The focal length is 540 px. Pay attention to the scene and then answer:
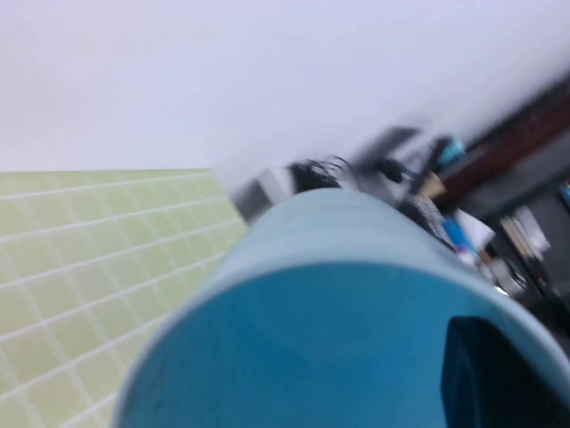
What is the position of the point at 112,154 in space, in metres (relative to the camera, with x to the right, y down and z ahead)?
(-0.216, -0.080, 0.676)

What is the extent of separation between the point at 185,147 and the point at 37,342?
1.248ft

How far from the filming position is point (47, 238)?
0.547 m

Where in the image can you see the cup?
(337, 311)

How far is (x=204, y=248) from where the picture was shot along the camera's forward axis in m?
0.761

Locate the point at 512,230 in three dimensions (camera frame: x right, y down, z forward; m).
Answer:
(1.129, 0.056, 2.732)

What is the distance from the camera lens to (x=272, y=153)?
99.4cm

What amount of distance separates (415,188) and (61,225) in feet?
4.042

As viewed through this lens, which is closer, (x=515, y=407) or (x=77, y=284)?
(x=515, y=407)

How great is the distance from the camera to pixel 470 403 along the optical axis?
0.321 feet

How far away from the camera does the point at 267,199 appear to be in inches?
45.80

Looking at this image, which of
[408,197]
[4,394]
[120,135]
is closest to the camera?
[4,394]

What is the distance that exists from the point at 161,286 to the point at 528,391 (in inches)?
23.05

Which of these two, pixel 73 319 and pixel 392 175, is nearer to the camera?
pixel 73 319

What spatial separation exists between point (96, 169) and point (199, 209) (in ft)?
0.598

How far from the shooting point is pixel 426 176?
5.310 ft

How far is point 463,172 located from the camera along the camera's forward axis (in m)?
2.743

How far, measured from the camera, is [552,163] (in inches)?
104.26
